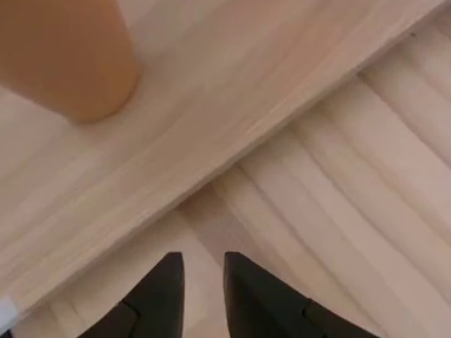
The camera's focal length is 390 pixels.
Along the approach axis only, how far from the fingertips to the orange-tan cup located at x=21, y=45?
5.6 cm
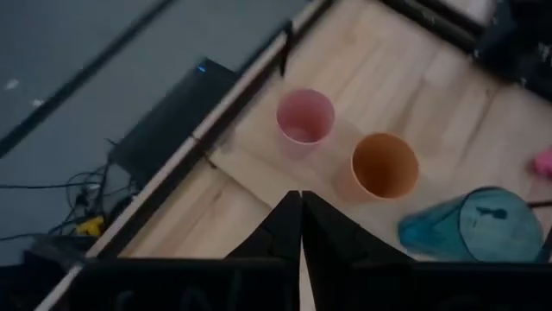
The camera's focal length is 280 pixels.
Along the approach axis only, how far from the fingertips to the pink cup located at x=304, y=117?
33.9 cm
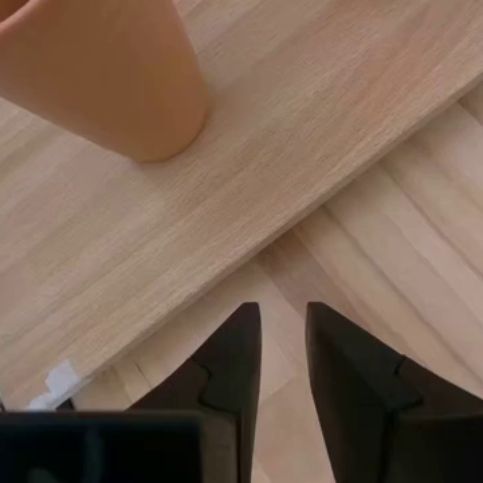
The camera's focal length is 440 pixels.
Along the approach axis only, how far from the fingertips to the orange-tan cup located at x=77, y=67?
5.3 cm
